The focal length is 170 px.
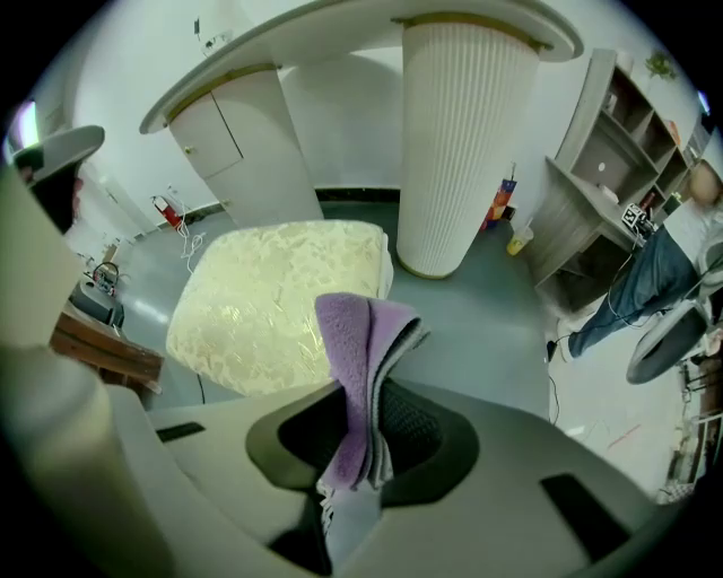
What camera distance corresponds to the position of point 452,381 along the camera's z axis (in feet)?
1.536

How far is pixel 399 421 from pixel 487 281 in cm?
73.0

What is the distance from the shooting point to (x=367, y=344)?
98mm

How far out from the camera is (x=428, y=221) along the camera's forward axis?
43.9 cm

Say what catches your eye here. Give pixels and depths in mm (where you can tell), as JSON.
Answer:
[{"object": "cloth", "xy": [362, 374], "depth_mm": 91}, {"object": "seat", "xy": [276, 298], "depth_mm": 173}, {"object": "ribbed column", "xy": [462, 136]}]

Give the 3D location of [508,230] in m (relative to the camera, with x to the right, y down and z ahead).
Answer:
(0.778, -0.332, 0.731)

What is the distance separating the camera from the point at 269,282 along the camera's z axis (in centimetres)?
18.3

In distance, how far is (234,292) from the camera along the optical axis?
7.20 inches

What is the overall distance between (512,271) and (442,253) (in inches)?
16.86

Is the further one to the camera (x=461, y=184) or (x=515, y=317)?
(x=515, y=317)

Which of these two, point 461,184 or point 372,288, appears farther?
point 461,184

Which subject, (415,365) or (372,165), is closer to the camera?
(415,365)

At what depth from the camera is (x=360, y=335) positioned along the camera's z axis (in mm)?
97

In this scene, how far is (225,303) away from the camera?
0.582ft

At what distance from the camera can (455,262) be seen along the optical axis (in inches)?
21.97

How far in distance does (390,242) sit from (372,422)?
750mm

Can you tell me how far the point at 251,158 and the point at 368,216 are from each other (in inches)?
24.05

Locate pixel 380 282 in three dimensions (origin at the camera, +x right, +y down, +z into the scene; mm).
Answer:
(17, -10, 191)
